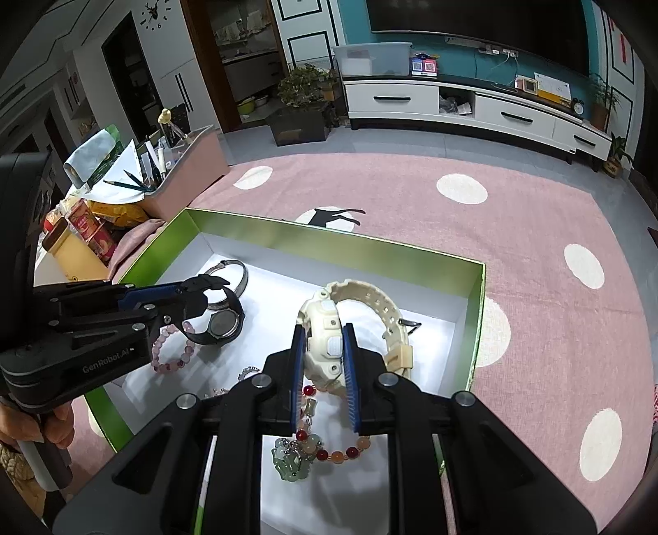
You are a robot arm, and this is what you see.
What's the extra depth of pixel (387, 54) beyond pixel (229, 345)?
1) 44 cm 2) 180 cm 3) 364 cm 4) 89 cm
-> 4
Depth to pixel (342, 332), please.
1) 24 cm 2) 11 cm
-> 2
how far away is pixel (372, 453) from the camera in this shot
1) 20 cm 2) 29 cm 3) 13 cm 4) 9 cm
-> 3
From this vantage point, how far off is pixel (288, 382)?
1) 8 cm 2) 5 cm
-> 1
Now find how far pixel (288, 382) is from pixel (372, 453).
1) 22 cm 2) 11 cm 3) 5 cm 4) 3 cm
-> 2
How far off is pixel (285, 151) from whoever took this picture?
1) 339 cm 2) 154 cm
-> 2
